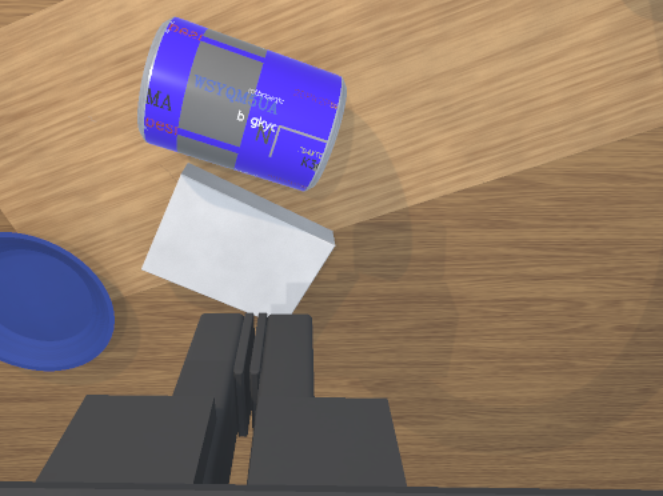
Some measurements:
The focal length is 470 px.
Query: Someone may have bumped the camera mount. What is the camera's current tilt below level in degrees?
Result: 61 deg
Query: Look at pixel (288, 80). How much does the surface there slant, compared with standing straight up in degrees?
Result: 39 deg
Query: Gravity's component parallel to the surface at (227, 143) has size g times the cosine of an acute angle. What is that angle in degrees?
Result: 69 deg
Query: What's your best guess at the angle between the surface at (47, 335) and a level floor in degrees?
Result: 2 deg
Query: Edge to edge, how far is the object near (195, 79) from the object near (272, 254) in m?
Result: 0.02 metres
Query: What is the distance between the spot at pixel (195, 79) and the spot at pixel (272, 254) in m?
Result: 0.14 metres
